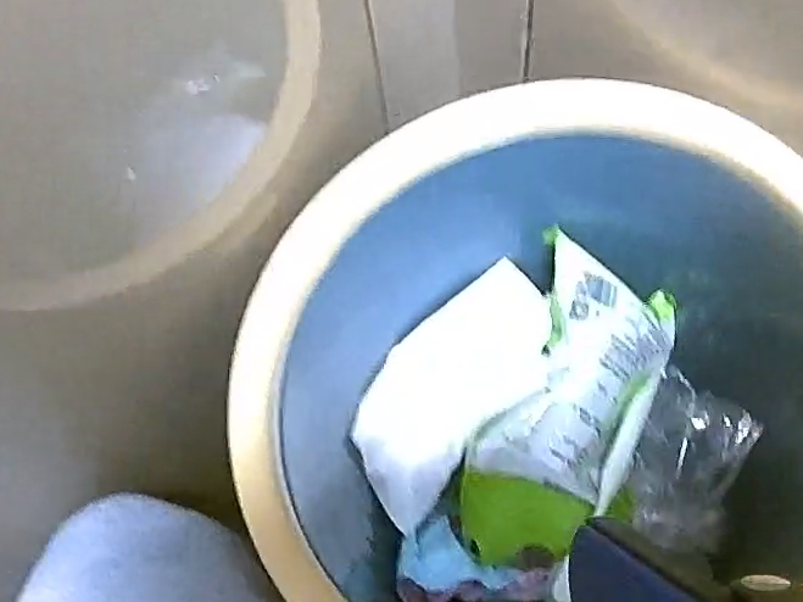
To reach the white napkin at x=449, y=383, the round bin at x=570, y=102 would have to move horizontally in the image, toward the left.
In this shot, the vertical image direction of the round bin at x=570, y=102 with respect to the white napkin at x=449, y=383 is up.
